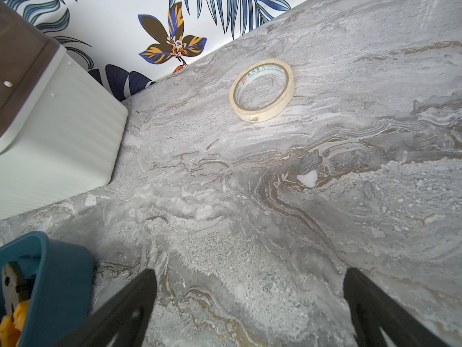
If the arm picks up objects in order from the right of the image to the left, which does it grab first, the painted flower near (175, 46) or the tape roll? The tape roll.
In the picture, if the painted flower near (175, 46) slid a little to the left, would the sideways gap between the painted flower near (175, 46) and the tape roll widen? Yes.
